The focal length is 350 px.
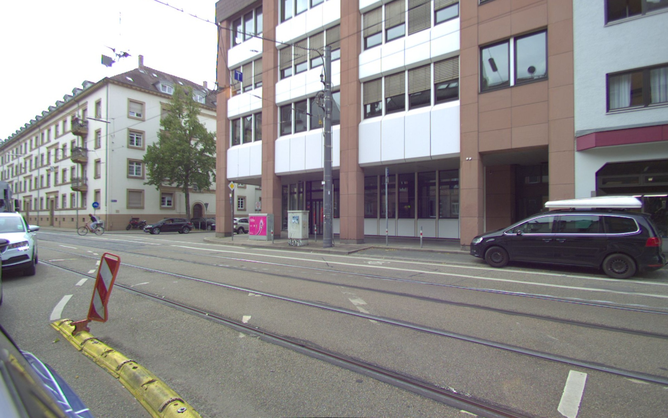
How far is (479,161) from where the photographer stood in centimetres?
1339

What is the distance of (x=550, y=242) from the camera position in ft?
31.5

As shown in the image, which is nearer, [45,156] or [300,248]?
[300,248]

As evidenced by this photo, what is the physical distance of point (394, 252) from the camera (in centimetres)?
1476

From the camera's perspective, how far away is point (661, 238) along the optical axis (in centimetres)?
834

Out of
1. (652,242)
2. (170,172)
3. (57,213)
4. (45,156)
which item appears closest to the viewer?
(652,242)

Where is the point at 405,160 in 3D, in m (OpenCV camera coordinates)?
(3.41, -2.02, 15.39)

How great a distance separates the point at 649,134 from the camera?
9.97 m

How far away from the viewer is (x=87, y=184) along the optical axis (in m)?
39.5

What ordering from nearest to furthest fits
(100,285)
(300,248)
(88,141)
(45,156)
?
1. (100,285)
2. (300,248)
3. (88,141)
4. (45,156)

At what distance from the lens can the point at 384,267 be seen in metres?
10.3

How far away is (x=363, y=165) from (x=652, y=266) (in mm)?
10973

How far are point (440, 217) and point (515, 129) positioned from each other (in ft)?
21.9

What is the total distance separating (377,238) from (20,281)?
1615 centimetres

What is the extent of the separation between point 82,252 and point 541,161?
20547mm

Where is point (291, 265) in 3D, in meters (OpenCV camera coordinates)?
(-1.16, 1.71, 10.58)

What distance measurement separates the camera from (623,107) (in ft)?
35.5

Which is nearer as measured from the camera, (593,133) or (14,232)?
(14,232)

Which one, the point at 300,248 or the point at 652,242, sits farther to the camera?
the point at 300,248

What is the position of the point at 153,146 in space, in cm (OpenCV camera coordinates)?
(-1688, -575, 3346)

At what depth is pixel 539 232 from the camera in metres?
9.83

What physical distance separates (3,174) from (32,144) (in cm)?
2379

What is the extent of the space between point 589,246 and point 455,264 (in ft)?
11.9
